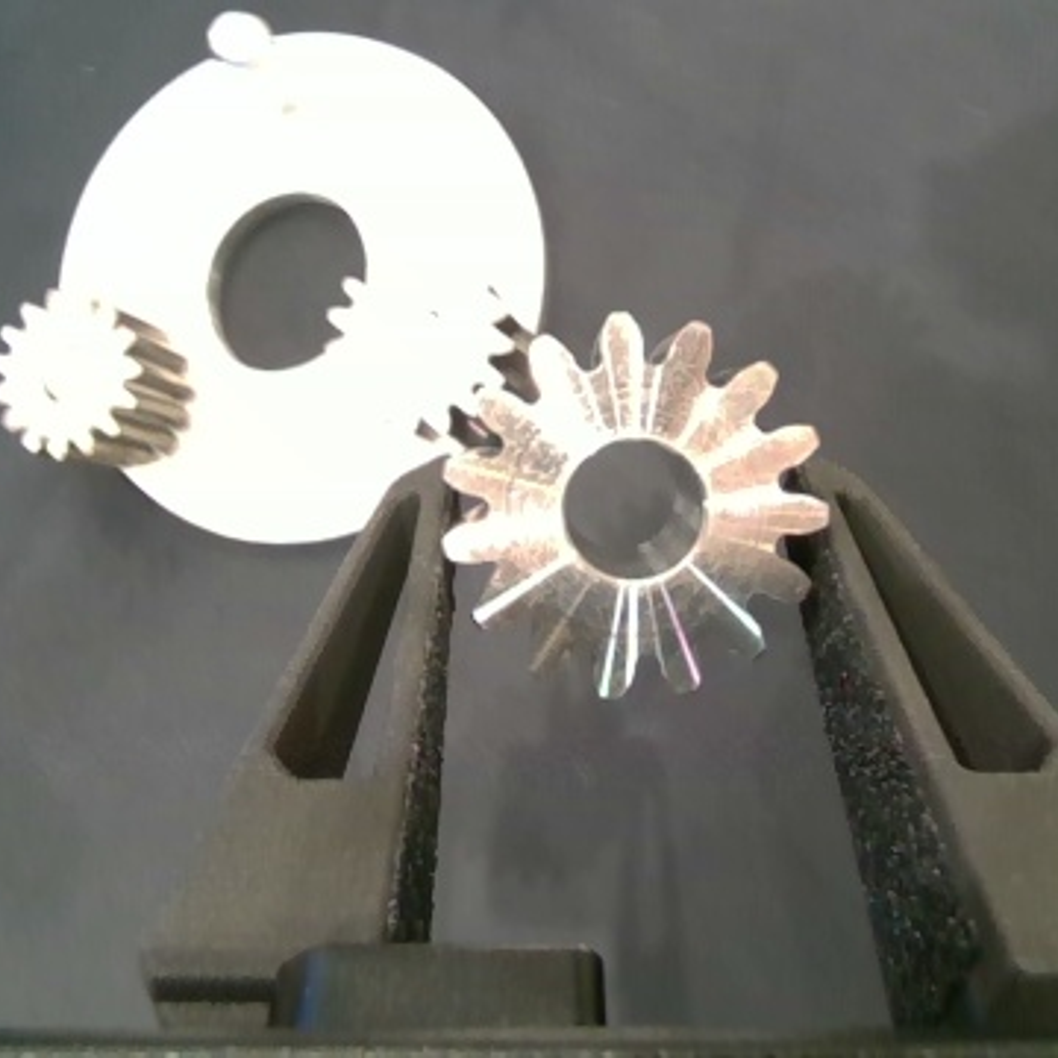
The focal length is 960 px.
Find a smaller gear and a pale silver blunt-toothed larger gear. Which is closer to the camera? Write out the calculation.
Smaller gear: at (89, 392), depth ≈ 23.2 cm
Pale silver blunt-toothed larger gear: at (612, 618), depth ≈ 10.3 cm
Comparison: 10.3 < 23.2
Closer: pale silver blunt-toothed larger gear
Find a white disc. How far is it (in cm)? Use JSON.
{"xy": [336, 121], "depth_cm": 25.5}
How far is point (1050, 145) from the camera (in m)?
0.224
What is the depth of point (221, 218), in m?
0.262
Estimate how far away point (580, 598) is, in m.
0.103
